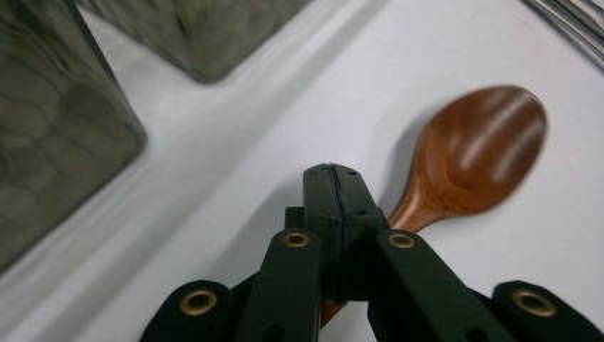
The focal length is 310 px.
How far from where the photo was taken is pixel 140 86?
13.0cm

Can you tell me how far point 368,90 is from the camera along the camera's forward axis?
0.468 ft

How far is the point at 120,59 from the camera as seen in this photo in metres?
0.135

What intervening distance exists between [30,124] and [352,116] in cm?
10.8

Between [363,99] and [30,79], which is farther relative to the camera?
[363,99]

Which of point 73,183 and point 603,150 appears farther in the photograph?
point 603,150

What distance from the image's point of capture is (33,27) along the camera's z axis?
0.064 meters

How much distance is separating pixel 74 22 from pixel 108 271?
0.239 ft

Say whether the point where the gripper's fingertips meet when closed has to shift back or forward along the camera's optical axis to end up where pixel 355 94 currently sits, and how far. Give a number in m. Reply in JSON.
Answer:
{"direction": "forward", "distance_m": 0.027}

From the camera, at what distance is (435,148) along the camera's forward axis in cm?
11.7

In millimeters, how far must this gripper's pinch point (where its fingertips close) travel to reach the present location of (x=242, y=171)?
33

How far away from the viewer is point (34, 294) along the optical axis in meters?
0.094

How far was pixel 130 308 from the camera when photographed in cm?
9.5

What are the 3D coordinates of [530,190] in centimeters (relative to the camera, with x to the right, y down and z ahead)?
(9.6, 0.8, 12.9)

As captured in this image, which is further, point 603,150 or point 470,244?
point 603,150

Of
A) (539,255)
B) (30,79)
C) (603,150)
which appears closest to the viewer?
(30,79)

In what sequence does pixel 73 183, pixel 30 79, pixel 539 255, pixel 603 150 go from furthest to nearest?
pixel 603 150 > pixel 539 255 > pixel 73 183 > pixel 30 79

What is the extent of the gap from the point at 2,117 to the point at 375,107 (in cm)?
12.3

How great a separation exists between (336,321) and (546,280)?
0.273ft

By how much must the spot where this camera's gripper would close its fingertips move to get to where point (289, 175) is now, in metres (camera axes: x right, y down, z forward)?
(-0.014, -0.006, 0.006)

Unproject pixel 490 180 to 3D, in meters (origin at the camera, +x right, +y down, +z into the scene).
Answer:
(0.070, 0.003, 0.114)

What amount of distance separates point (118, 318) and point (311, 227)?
68 millimetres

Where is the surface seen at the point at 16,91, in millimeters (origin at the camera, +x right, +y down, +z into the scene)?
(-63, -18, 68)

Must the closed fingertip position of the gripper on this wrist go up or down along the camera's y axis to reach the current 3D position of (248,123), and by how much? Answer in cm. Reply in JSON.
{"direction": "up", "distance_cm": 2.7}

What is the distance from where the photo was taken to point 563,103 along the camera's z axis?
0.153m

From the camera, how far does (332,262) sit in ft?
0.247
